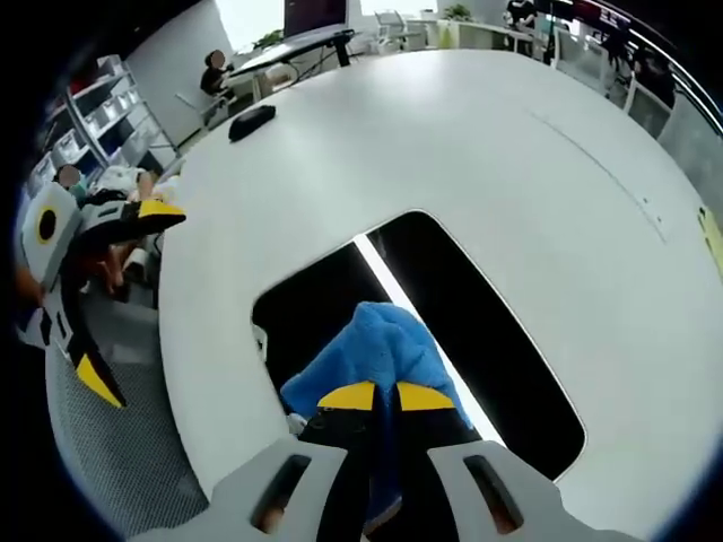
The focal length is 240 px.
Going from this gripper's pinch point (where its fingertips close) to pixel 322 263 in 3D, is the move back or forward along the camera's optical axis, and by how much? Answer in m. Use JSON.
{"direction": "forward", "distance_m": 0.047}

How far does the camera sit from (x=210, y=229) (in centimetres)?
22.6

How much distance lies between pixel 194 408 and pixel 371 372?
6.86 inches

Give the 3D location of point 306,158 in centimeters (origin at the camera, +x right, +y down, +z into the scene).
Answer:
(-8.3, -13.8, 24.7)

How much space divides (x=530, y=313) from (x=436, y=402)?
10.1cm

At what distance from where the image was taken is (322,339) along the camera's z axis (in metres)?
0.15

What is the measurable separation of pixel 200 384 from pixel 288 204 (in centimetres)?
18.9

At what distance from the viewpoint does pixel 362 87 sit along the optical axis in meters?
0.34

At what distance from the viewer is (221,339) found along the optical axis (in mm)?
164

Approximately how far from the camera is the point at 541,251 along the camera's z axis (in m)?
0.15

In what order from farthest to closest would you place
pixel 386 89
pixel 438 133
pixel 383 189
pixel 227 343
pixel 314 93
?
pixel 314 93
pixel 386 89
pixel 438 133
pixel 383 189
pixel 227 343

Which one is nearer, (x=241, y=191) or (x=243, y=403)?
(x=243, y=403)

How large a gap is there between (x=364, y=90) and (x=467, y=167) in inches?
10.99

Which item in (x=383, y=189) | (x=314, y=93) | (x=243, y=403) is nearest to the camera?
(x=243, y=403)

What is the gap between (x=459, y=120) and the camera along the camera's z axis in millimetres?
246

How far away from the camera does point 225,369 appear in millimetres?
152

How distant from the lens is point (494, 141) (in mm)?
220

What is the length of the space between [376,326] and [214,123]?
2.37 m

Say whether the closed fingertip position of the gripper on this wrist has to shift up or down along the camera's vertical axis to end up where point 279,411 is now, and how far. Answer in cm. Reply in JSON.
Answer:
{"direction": "down", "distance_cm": 3.8}

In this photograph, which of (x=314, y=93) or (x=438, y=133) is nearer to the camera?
(x=438, y=133)

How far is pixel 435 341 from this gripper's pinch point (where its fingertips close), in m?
0.03

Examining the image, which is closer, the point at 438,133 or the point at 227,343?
the point at 227,343

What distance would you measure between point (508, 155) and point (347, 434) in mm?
278

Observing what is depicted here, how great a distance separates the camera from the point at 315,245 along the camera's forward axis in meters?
0.19

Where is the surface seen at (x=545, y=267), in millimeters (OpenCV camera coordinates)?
(128, -7, 150)

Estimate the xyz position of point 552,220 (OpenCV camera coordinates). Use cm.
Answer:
(15.6, -4.9, 16.5)

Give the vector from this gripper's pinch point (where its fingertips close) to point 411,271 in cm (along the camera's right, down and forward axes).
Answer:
(1.2, -5.8, 3.3)
